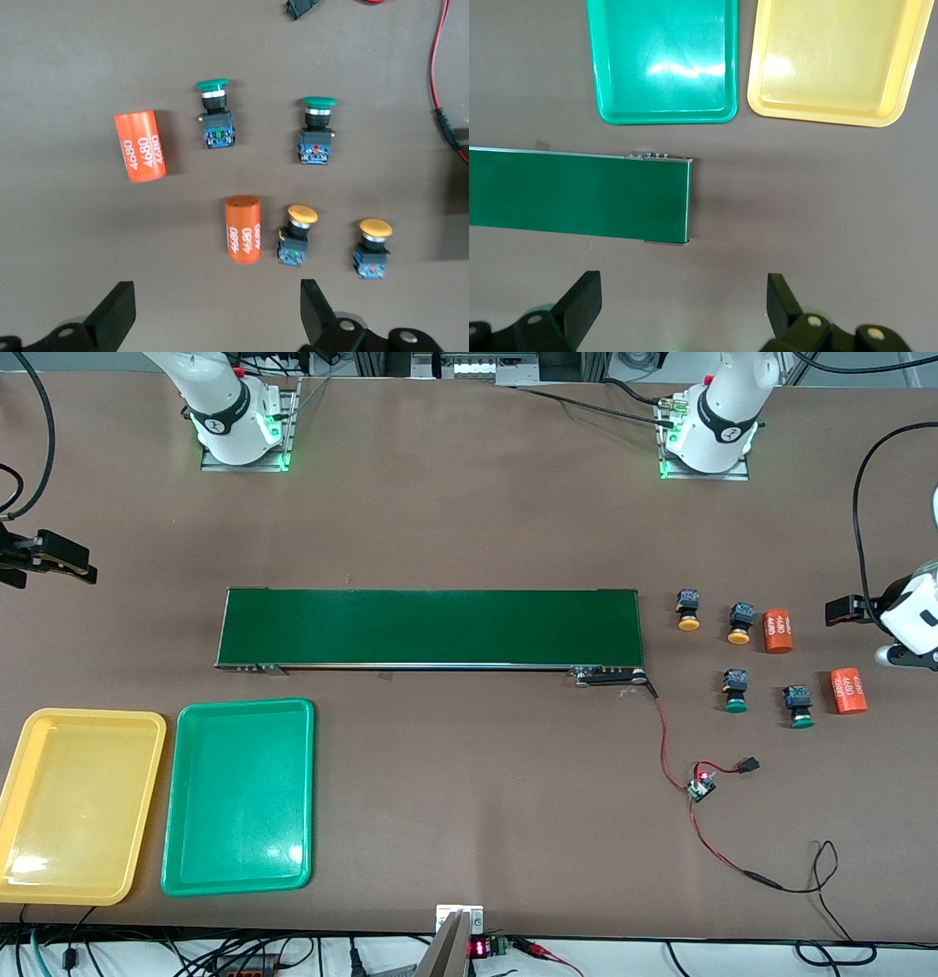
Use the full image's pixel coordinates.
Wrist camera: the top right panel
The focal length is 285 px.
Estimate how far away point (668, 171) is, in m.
0.485
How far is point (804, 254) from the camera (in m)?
0.581
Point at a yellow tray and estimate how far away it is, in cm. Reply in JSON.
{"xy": [834, 59], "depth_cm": 48.4}
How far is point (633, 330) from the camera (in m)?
0.660
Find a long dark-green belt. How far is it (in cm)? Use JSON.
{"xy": [579, 194], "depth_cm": 50.3}
